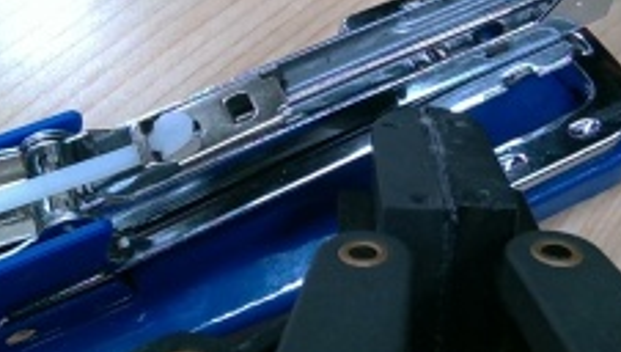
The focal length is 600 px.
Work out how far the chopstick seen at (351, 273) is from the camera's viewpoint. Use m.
can't see any chopstick
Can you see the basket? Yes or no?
no
Where in the image can you see the chrome magazine?
(399, 48)
Do you think pixel (581, 152) or pixel (190, 64) is closer to the camera?
pixel (581, 152)
